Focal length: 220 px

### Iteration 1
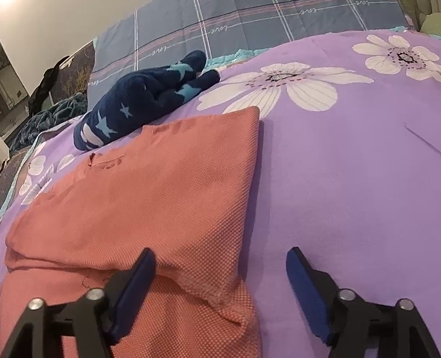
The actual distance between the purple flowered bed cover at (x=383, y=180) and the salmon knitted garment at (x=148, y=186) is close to 18.5 cm.
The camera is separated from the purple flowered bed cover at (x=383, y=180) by 11.0 cm.

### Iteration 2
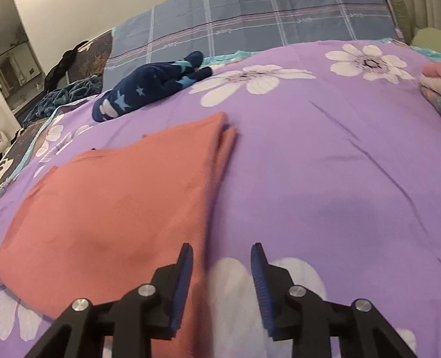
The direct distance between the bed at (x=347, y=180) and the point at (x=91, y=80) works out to 138.3 cm.
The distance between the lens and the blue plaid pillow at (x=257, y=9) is 78.5 cm.
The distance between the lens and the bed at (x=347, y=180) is 15.1 cm.

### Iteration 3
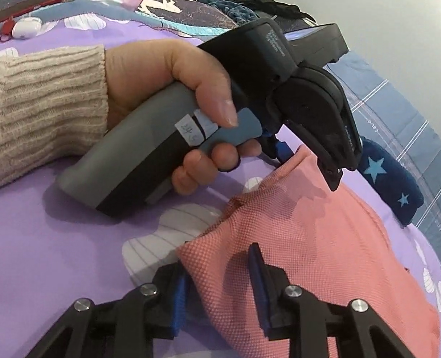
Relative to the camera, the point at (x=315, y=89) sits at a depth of 10.1 cm.
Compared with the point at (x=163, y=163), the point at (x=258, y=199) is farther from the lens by 3.4 cm.
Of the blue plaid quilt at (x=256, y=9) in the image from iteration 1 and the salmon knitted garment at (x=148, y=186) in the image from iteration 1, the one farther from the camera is the blue plaid quilt.
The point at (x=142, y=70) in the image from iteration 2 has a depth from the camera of 41.2 cm.
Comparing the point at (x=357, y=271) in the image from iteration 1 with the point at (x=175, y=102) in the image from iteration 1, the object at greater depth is the point at (x=175, y=102) in the image from iteration 1.
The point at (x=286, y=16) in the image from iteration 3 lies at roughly 105.4 cm from the camera.
